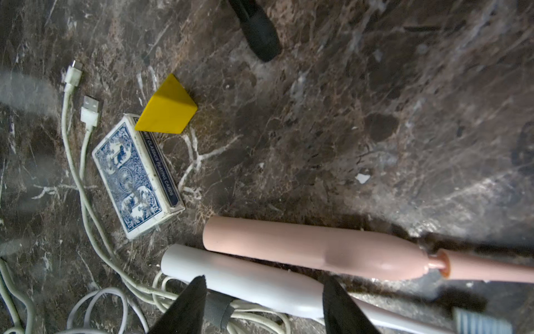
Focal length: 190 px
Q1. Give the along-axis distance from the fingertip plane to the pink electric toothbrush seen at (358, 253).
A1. 12 mm

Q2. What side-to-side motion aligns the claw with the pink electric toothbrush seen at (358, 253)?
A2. 52 mm right

